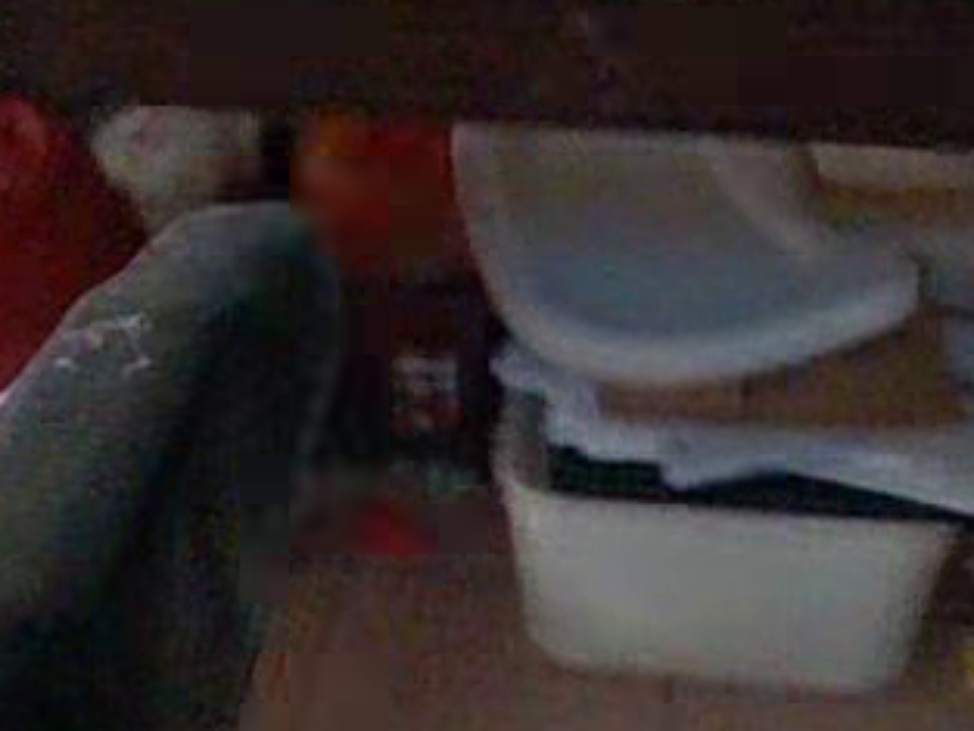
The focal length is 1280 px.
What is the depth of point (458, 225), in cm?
98.6
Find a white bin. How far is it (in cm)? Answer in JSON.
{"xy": [683, 592], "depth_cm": 87.1}
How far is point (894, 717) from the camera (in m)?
0.916
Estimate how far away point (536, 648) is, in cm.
96.3
